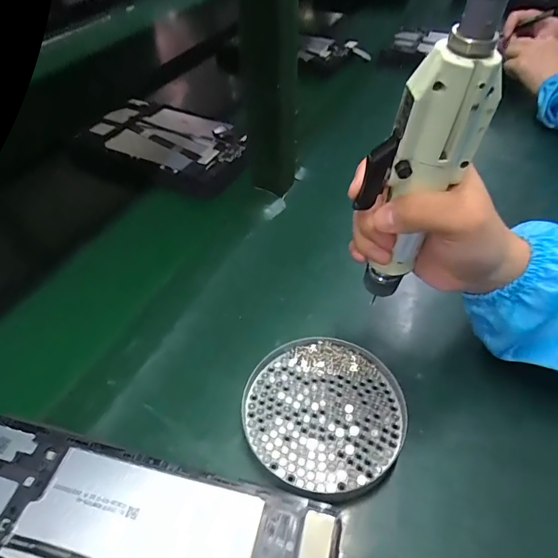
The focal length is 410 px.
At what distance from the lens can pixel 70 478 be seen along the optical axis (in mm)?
254

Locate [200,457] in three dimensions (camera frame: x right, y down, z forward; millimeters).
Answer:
(-54, 123, 283)

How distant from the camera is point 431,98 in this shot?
187 millimetres

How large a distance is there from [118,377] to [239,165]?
0.988ft

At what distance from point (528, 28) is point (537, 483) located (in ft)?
2.293

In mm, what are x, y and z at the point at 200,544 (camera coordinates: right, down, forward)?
(-44, 150, 231)

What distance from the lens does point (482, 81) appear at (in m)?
0.177

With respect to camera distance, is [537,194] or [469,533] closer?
[469,533]

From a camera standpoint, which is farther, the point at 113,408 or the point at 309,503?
the point at 113,408

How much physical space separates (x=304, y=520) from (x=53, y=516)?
14.6cm

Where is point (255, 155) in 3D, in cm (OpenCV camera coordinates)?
(-2.9, -15.2, 50.6)

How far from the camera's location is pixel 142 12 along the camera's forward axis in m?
1.041

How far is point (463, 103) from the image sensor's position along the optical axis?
187 millimetres

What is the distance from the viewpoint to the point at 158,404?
314 millimetres

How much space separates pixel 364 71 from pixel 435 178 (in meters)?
0.733

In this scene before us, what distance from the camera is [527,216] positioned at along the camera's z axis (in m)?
0.543

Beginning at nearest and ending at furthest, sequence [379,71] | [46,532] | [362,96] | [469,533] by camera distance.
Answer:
[46,532] → [469,533] → [379,71] → [362,96]

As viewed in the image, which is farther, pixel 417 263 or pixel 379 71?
pixel 379 71

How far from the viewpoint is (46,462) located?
0.259m

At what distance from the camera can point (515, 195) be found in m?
0.536

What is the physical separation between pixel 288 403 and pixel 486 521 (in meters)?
0.146

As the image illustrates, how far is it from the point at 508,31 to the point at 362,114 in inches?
13.80

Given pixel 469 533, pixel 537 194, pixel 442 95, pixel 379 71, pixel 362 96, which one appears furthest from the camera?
pixel 362 96
